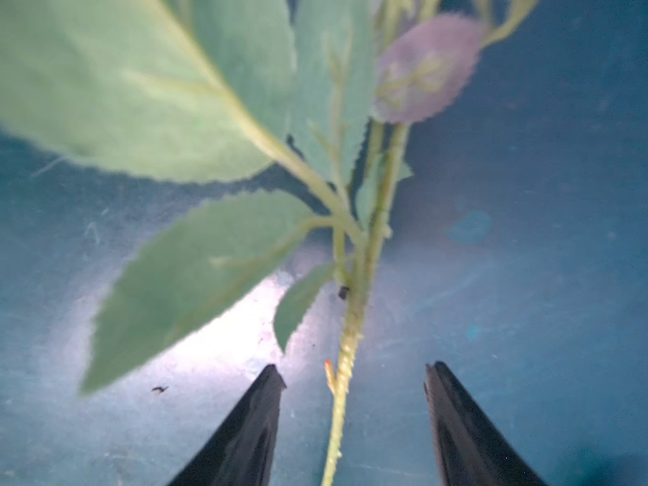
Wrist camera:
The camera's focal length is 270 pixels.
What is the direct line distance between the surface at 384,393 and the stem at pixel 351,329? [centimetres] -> 4.3 centimetres
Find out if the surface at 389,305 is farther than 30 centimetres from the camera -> no
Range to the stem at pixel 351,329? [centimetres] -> 12.9 centimetres
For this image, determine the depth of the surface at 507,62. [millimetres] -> 97 millimetres
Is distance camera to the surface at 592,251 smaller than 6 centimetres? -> no
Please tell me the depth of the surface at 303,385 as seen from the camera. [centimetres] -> 13.8 centimetres
